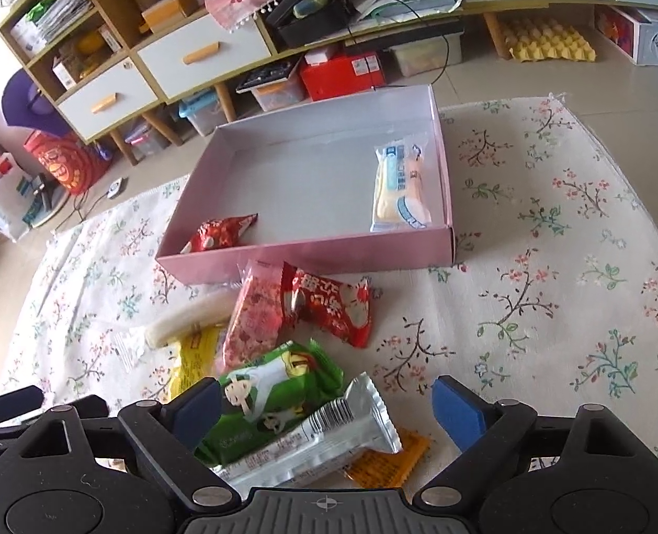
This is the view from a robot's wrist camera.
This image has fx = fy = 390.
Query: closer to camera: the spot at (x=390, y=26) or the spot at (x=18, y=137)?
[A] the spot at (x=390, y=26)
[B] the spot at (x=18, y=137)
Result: A
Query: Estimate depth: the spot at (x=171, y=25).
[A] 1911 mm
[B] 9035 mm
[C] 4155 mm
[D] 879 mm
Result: D
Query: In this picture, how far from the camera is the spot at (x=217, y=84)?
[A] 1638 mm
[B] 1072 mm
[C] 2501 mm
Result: B
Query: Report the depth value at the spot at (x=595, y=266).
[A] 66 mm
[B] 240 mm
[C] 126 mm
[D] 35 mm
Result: B
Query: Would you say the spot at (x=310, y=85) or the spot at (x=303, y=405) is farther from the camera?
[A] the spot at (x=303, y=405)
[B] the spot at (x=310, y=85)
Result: B
